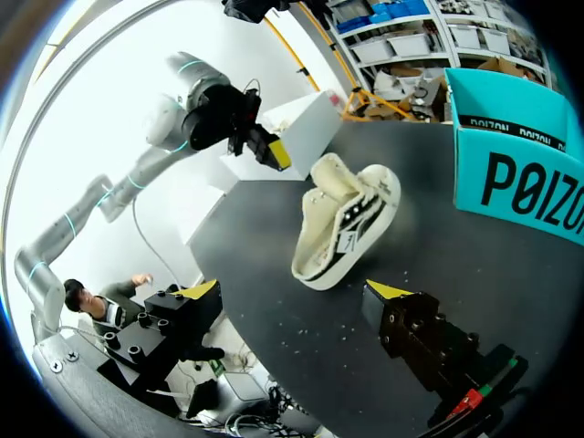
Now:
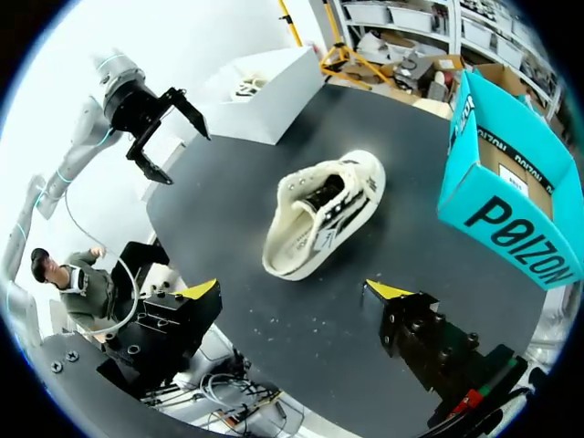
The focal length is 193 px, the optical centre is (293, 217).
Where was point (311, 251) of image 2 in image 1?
[334, 253]
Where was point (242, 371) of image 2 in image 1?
[275, 415]
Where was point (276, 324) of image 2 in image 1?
[305, 335]
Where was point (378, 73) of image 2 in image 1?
[397, 110]
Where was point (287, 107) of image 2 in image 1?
[312, 145]
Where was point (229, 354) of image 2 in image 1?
[264, 397]
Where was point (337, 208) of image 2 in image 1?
[355, 209]
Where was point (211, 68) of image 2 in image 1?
hidden
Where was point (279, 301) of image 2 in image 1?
[309, 312]
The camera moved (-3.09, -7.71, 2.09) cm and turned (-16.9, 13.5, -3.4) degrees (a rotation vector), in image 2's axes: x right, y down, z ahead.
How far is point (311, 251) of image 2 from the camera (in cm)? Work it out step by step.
Match in image 1: (334, 253)
Lens distortion: small
Without the rotation = (334, 253) rotated by (16.9, -13.5, 3.4) degrees = (287, 196)
Shift in y = 196 − 251 = -55 px
Pixels from centre = 196 − 217 = -21 px
Depth = (focal length × move down − pixels from centre × move ahead) ÷ shift = (193 × (-7.71) − (-21) × 2.09) ÷ (-55) = (-1488.03 − (-43.89)) ÷ (-55) = -1444.14 ÷ (-55) = 26.3 cm
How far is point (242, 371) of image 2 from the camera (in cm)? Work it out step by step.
Match in image 1: (275, 415)
Lens distortion: too large to triangulate
Depth by eye ≈ 79.5 cm
